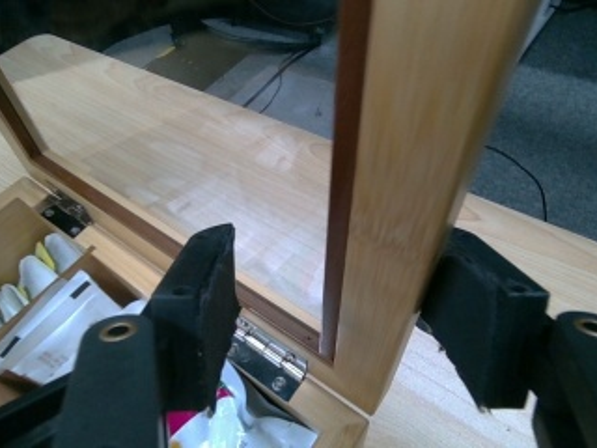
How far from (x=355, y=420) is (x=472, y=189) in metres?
1.086

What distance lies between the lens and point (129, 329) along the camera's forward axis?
0.212 ft

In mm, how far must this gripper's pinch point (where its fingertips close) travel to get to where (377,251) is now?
39

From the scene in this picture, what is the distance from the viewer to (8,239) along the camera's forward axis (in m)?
0.229

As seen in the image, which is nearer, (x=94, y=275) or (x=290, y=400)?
(x=290, y=400)

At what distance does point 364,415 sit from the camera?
14.3cm

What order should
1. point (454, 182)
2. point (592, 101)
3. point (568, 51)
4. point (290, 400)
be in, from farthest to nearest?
point (568, 51) → point (592, 101) → point (290, 400) → point (454, 182)

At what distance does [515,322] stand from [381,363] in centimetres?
3.7

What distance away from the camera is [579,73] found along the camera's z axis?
4.390 ft

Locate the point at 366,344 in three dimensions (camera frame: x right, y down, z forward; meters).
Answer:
(0.016, 0.028, 0.095)

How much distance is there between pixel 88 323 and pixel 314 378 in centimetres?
11.6

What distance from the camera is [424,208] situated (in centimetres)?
6.2

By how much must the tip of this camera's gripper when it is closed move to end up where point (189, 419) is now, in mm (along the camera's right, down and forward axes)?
(-51, 70, 46)

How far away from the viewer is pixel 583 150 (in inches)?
45.26

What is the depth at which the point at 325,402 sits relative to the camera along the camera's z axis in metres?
0.146

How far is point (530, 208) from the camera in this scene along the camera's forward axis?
1.058m

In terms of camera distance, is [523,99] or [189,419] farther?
[523,99]

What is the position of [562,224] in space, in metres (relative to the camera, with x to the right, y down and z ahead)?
(0.662, 0.002, 1.020)

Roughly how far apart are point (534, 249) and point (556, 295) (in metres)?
0.033

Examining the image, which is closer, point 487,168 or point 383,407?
point 383,407

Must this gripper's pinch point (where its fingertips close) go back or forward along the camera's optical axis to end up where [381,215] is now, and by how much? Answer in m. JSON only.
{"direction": "back", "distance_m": 0.045}

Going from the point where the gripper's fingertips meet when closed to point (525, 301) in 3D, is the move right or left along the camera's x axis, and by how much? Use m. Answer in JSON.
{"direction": "right", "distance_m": 0.030}

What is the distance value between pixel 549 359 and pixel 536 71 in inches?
62.82

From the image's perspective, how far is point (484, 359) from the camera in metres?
0.072

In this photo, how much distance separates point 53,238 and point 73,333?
0.071 metres

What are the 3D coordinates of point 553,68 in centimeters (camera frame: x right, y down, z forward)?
(85.9, -52.7, 136.9)

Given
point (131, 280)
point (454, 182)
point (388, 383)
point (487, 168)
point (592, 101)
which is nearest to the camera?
point (454, 182)
